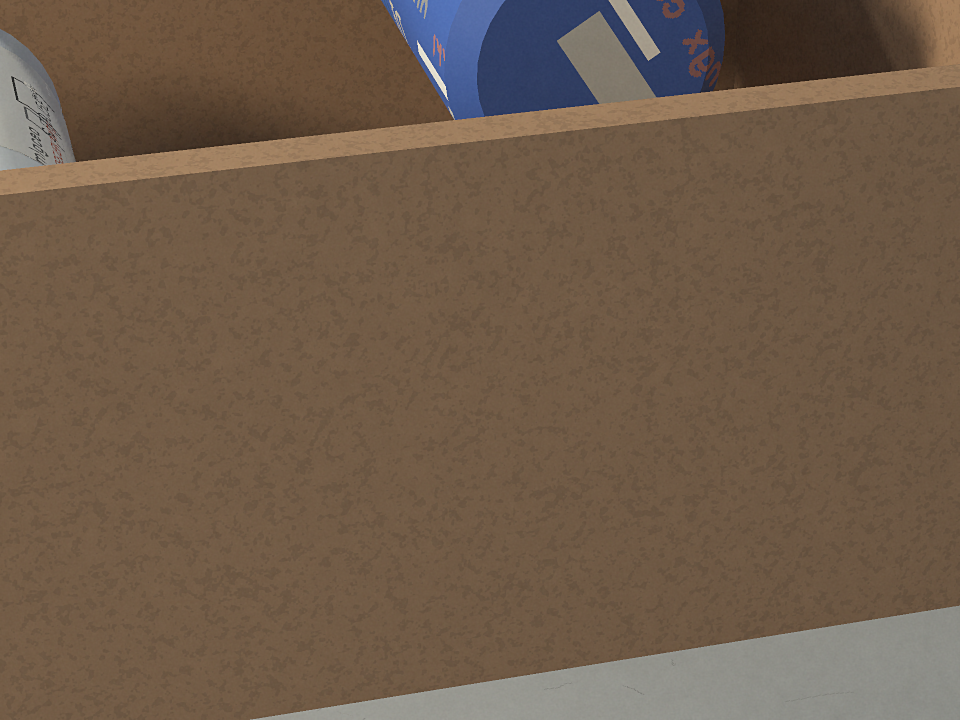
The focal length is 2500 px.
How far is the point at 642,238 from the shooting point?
47.3 centimetres

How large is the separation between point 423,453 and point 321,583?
3.4 centimetres

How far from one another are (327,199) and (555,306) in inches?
2.01

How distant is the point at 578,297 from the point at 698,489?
0.175 ft

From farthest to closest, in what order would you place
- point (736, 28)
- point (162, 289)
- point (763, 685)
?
1. point (736, 28)
2. point (763, 685)
3. point (162, 289)

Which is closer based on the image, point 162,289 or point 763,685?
point 162,289

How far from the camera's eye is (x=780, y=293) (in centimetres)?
48.7

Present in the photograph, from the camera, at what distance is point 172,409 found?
465 mm

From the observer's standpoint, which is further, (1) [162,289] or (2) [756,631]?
(2) [756,631]

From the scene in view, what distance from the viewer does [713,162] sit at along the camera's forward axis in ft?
1.540

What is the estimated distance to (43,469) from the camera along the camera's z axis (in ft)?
1.522

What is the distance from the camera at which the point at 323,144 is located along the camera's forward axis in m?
0.455

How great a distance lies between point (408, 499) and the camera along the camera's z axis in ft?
1.598

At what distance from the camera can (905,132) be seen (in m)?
0.477

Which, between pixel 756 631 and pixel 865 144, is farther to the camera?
pixel 756 631

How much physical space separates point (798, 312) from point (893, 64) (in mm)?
157

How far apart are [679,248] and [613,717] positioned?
0.317 ft

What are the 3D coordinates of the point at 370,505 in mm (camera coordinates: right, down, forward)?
(-21, 28, 485)

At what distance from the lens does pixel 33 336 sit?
451 mm

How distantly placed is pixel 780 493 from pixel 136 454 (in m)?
0.132

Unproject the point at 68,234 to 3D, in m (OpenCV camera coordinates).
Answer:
(-0.073, -0.022, 0.443)

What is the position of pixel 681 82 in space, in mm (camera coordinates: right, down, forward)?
(46, -63, 571)

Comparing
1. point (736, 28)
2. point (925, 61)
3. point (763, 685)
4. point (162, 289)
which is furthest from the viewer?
point (736, 28)
